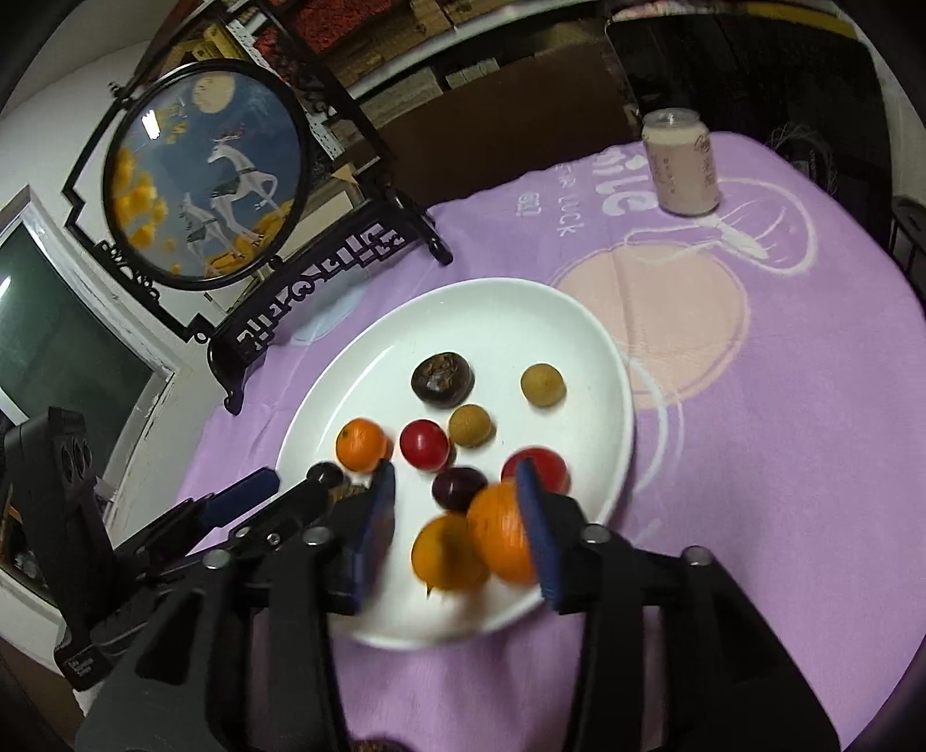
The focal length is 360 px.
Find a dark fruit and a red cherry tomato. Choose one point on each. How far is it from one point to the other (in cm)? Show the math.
Dark fruit: at (455, 486), depth ~ 17.1 cm
Red cherry tomato: at (422, 439), depth ~ 20.5 cm
Gap across the image ~ 2.6 cm
Depth gap = 20.5 - 17.1 = 3.4 cm
Total distance = sqrt(gap across the image**2 + depth gap**2) = sqrt(2.6**2 + 3.4**2) = 4.3 cm
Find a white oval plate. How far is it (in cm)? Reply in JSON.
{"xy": [503, 324], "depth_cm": 25.6}
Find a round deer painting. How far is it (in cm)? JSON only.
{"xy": [204, 181], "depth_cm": 29.5}
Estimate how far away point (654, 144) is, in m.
0.22
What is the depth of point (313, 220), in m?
1.10
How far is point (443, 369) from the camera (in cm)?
23.6
